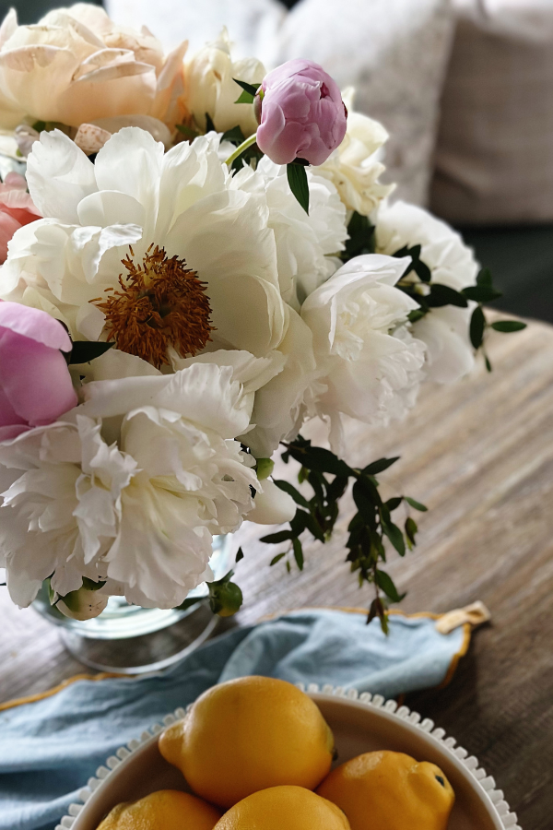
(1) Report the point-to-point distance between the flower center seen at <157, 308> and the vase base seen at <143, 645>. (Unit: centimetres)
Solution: 33.0
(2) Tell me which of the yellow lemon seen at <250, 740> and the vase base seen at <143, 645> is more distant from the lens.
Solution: vase base
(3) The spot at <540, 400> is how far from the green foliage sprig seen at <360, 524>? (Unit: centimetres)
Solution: 39.7
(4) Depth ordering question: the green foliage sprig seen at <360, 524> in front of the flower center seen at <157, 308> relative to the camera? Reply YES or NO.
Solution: NO
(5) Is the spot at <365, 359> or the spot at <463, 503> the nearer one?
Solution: spot at <365, 359>
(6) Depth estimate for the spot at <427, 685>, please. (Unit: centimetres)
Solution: 70.0
